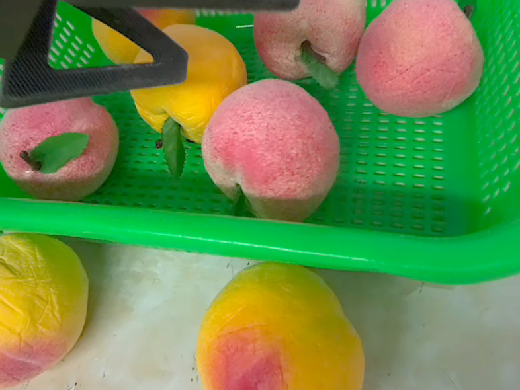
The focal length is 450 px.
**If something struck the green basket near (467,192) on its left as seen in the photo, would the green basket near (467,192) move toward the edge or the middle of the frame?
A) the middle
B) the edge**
B

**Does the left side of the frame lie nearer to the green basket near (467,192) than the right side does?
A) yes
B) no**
B

